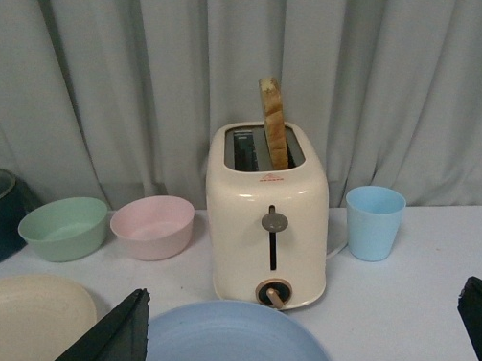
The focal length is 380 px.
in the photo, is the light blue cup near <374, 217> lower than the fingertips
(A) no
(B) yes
A
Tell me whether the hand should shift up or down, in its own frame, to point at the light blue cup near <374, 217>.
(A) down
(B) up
A
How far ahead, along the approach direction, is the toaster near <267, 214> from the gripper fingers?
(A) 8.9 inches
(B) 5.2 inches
A
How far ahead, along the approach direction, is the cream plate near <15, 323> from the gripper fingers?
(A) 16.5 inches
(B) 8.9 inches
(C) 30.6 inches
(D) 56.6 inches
B
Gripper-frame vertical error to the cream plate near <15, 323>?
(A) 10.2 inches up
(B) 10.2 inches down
B
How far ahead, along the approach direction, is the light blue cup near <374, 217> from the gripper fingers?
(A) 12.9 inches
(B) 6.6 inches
A
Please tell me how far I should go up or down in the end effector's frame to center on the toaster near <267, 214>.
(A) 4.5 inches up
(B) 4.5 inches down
B
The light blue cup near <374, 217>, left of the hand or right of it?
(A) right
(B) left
A
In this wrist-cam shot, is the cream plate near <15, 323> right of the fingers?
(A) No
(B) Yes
A
